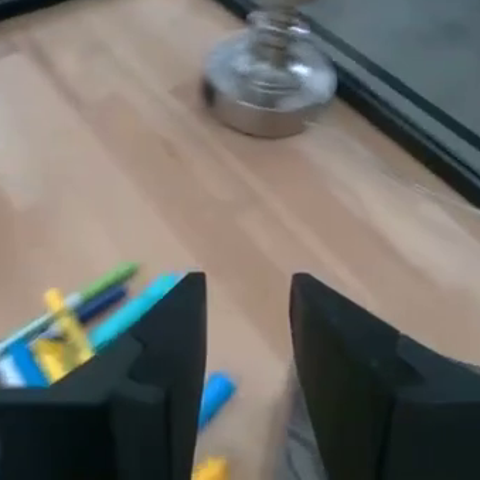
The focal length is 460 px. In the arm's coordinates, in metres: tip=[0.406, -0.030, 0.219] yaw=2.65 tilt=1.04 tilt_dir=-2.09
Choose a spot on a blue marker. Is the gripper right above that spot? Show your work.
Blue marker: pixel (218, 388)
Going straight down, the gripper lands: below the image
Gap right in the image ≈ 0.007 m
Gap up in the image ≈ 0.049 m
Image right, in the arm's axes = (cos(yaw), sin(yaw)) = (cos(2.65), sin(2.65)) = (-0.882, 0.472)
Image up, in the arm's axes = (-sin(yaw), cos(yaw)) = (-0.472, -0.882)
Move = gap right * image right + gap up * image up = 0.007 * (-0.882, 0.472) + 0.049 * (-0.472, -0.882) = (-0.029, -0.040) m
New position = tip + move = (0.406, -0.030) + (-0.029, -0.040) = (0.377, -0.070) m
Distance to move = sqrt((-0.029)^2 + (-0.040)^2) = 0.049 m
Lined up (within 0.02 m)? 0.049 >= 0.02, so no
